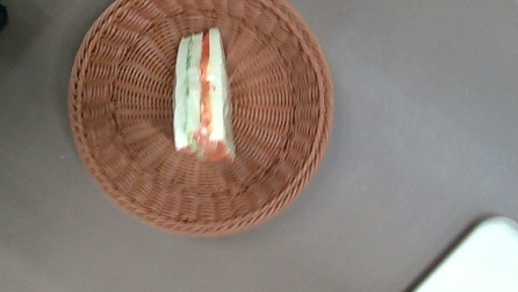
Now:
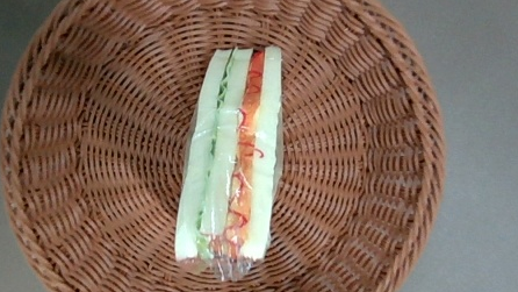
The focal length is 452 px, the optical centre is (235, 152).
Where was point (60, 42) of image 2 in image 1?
[92, 55]
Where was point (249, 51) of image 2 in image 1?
[200, 34]
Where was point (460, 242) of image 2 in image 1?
[369, 124]
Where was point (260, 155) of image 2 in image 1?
[213, 88]
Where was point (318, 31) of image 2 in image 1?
[240, 12]
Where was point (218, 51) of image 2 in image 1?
[183, 39]
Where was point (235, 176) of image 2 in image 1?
[201, 102]
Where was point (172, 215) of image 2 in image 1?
hidden
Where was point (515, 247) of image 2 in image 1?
[406, 119]
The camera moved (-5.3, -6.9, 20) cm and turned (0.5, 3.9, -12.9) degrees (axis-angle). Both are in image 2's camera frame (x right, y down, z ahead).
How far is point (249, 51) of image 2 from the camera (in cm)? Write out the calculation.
In image 1: (200, 34)
Lens distortion: small
Without the rotation = (200, 34) rotated by (-0.5, -3.9, 12.9) degrees = (196, 29)
Parallax in x = 196 - 249 = -53 px
Pixels from centre = 196 - 235 = -39 px
Depth = (focal length * move right - pixels from centre * move ahead) / parallax = (452 * (-5.3) - (-39) * 20) / (-53) = (-2395.6 - (-780)) / (-53) = -1615.6 / (-53) = 30.5 cm
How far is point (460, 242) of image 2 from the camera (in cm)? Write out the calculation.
In image 1: (369, 124)
Lens distortion: small
Without the rotation = (369, 124) rotated by (-0.5, -3.9, 12.9) degrees = (339, 155)
Parallax in x = 339 - 460 = -121 px
Pixels from centre = 339 - 235 = 104 px
Depth = (focal length * move right - pixels from centre * move ahead) / parallax = (452 * (-5.3) - 104 * 20) / (-121) = (-2395.6 - 2080) / (-121) = -4475.6 / (-121) = 37.0 cm
